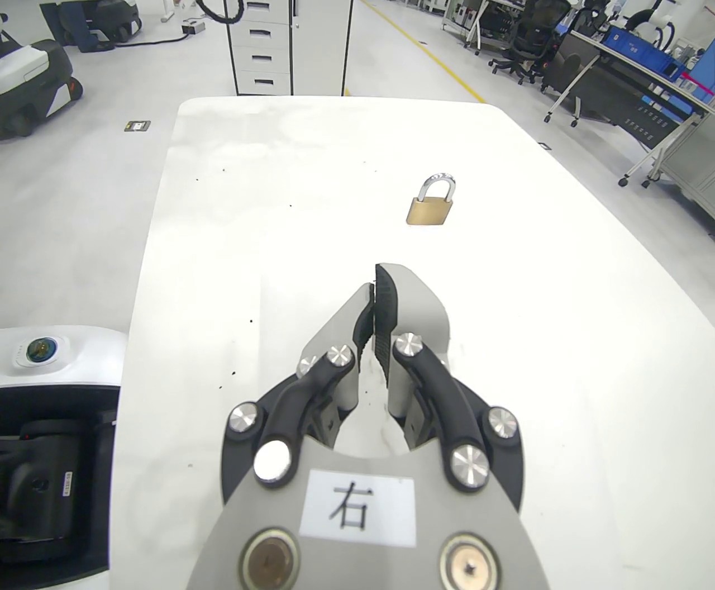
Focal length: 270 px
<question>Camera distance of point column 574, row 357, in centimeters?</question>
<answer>approx. 23.3cm</answer>
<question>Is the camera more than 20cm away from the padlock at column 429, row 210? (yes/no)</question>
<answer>yes</answer>
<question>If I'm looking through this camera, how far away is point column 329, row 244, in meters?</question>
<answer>approx. 0.272m</answer>
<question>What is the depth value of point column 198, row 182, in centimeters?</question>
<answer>approx. 30.1cm</answer>
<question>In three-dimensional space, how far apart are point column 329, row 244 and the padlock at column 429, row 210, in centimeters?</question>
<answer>approx. 11.5cm</answer>
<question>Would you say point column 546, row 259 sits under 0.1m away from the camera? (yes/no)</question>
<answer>no</answer>
